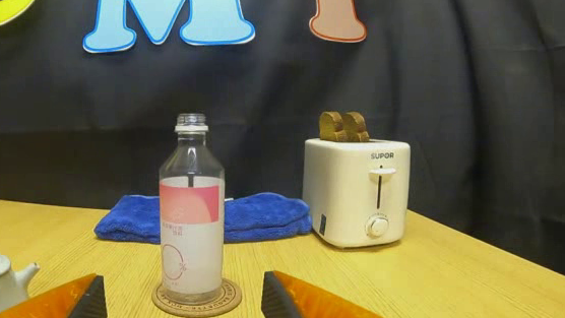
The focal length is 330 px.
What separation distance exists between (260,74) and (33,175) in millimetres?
557

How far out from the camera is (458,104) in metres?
0.69

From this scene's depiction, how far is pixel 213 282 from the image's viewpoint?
0.909 ft

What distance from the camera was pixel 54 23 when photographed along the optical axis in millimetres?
519

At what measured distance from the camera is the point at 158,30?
574 mm

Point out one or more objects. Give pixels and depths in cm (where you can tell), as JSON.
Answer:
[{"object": "white two-slot toaster", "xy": [356, 189], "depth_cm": 41.6}, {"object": "round cork coaster", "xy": [196, 300], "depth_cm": 26.8}, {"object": "folded blue towel", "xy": [231, 214]}, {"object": "light wooden table", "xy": [444, 275]}, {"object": "clear plastic water bottle", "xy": [191, 209]}]

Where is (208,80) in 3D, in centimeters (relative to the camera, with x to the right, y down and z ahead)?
(-14.0, -17.4, 60.7)

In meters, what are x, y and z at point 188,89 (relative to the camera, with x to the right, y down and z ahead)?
(-0.180, -0.154, 0.602)

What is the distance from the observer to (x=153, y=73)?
58.4 cm

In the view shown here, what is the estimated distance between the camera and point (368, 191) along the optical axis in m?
0.41

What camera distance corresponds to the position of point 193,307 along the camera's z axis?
0.27m

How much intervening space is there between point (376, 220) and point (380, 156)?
0.09 metres

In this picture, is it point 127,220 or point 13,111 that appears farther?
point 13,111

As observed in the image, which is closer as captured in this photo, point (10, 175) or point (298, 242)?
point (298, 242)

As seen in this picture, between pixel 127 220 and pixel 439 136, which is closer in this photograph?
pixel 127 220

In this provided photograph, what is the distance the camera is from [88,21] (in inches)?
21.20

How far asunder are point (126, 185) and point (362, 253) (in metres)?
0.47

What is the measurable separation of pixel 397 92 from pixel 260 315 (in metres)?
0.59
